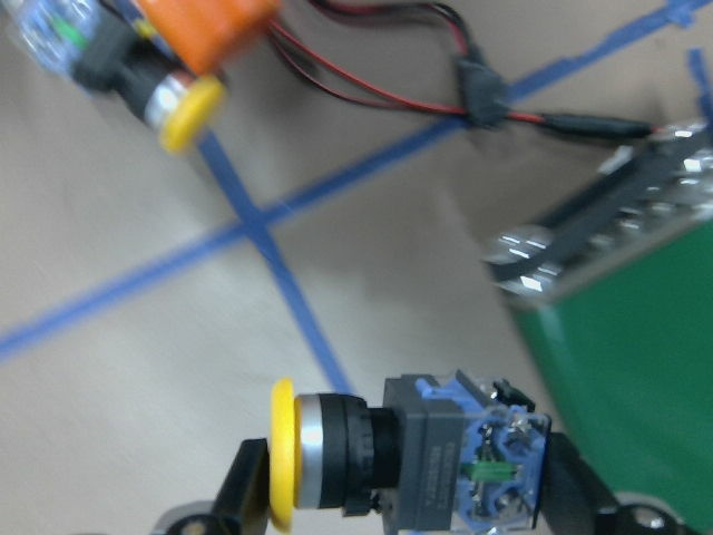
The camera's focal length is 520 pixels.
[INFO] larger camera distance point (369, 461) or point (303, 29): point (303, 29)
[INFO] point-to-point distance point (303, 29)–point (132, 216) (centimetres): 12.5
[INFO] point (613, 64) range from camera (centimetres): 27.0
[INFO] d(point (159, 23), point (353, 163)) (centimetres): 10.7
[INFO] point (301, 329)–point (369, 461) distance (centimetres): 15.1
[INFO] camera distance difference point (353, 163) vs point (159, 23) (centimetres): 6.6
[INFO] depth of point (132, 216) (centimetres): 25.8
